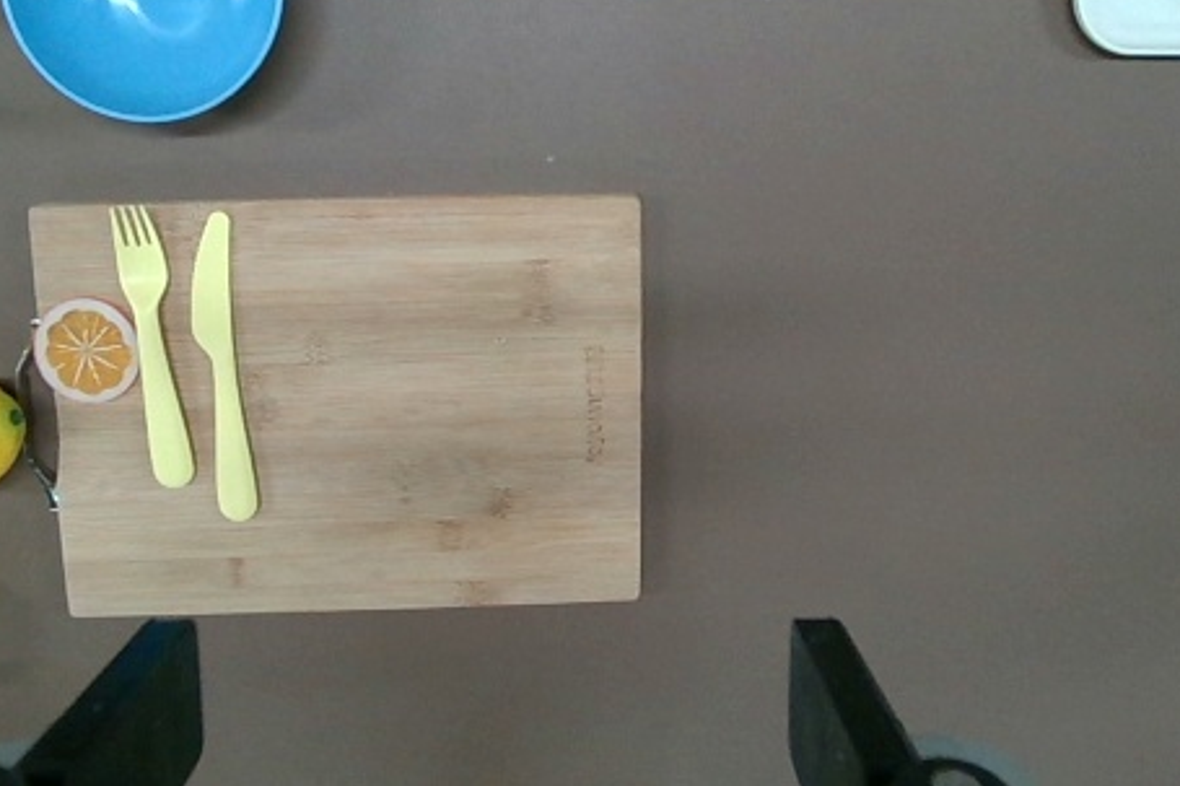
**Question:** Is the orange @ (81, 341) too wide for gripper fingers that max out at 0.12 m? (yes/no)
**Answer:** No

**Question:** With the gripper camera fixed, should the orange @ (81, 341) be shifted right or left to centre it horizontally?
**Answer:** Right

